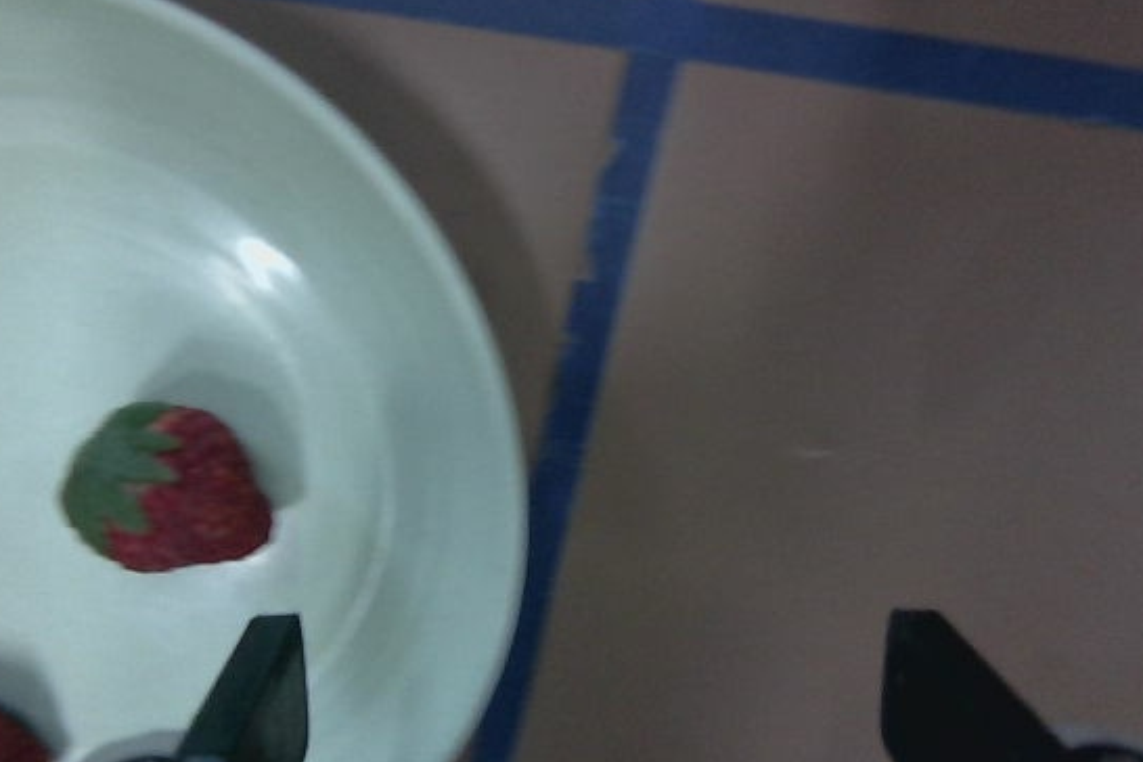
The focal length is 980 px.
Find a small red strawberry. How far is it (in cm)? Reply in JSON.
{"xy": [162, 495], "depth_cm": 18.4}
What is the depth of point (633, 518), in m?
0.202
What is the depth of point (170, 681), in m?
0.214
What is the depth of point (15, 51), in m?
0.166
